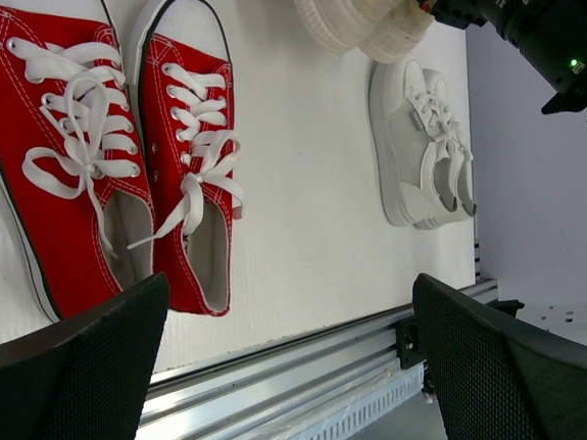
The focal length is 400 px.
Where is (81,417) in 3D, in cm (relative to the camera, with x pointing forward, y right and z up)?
(8.7, -4.7, -4.4)

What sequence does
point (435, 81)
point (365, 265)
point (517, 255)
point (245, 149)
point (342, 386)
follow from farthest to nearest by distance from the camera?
point (517, 255) → point (435, 81) → point (365, 265) → point (342, 386) → point (245, 149)

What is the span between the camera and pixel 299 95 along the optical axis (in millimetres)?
445

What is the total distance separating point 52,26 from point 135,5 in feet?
0.33

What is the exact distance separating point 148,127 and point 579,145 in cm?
79.1

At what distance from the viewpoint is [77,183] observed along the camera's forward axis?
0.784 ft

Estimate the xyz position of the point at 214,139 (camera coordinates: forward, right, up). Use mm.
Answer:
(294, -57, 58)

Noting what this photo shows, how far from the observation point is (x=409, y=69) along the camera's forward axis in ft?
1.75

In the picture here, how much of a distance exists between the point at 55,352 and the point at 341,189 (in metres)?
0.43

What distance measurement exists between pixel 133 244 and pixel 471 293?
0.69 meters

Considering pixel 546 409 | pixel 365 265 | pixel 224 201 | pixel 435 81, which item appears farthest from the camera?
pixel 435 81

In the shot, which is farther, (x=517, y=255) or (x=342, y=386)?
(x=517, y=255)

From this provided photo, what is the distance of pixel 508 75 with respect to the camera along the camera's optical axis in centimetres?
82.4

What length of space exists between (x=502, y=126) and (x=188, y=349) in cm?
79.0

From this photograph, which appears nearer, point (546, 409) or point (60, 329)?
point (546, 409)

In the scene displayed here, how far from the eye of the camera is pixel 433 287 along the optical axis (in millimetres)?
129

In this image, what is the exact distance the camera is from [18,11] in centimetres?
22.8

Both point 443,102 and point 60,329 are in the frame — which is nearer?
point 60,329

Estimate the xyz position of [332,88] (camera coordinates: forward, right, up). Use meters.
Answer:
(0.486, 0.047, 0.159)

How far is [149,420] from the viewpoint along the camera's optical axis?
311 mm

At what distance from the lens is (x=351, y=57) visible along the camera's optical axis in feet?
1.69

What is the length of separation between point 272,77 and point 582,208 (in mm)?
666

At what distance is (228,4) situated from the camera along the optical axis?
1.253ft
